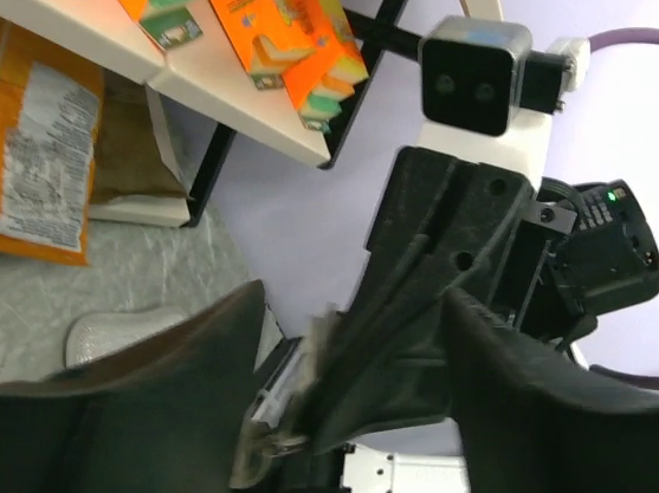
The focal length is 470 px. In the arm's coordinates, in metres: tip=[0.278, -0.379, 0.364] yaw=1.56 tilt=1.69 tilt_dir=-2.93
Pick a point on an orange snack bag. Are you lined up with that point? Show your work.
Orange snack bag: at (49, 89)
Spot straight below the gripper: (349, 297)
Offset right in the image ≈ -0.105 m
Offset up in the image ≈ 0.266 m
Image right, in the arm's axes = (cos(yaw), sin(yaw)) = (cos(1.56), sin(1.56)) = (0.011, 1.000)
Image up, in the arm's axes = (-sin(yaw), cos(yaw)) = (-1.000, 0.011)
Move = offset right × image right + offset up × image up = -0.105 × (0.011, 1.000) + 0.266 × (-1.000, 0.011) = (-0.267, -0.102) m
New position = tip + move = (0.278, -0.379) + (-0.267, -0.102) = (0.011, -0.481) m
Distance to move = √((-0.267)² + (-0.102)²) = 0.286 m
Lined up (within 0.02 m)? 0.286 ≥ 0.02, so no
